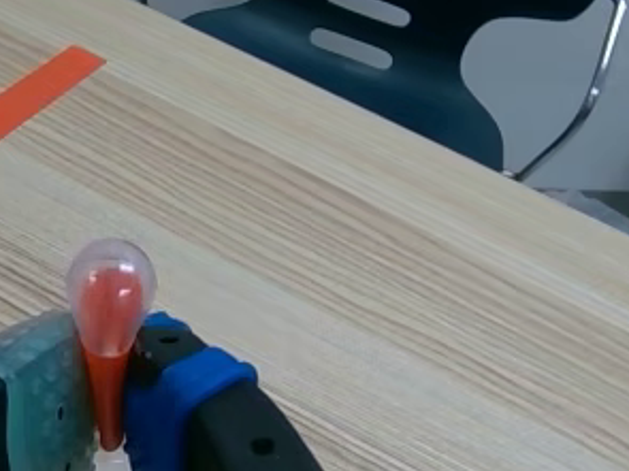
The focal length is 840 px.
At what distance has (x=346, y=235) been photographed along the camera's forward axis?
0.37m

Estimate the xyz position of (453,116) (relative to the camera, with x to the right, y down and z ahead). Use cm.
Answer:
(16.1, -14.0, 105.7)

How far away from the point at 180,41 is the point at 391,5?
0.67 metres

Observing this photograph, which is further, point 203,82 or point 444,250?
point 203,82

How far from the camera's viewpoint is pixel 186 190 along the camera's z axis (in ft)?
1.17

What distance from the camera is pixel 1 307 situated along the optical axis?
0.28 m

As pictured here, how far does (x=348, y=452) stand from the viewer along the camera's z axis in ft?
0.93

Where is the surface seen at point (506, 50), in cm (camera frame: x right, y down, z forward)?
(29.5, -28.8, 141.1)

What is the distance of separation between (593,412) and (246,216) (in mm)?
159

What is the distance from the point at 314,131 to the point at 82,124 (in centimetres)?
11.5

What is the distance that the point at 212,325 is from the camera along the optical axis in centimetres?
30.4

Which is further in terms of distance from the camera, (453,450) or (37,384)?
(453,450)

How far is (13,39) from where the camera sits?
0.40 m

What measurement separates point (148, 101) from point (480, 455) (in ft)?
0.71

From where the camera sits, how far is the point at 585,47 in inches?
57.05

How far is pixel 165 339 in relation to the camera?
0.361 ft

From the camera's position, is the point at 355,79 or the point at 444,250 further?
the point at 355,79
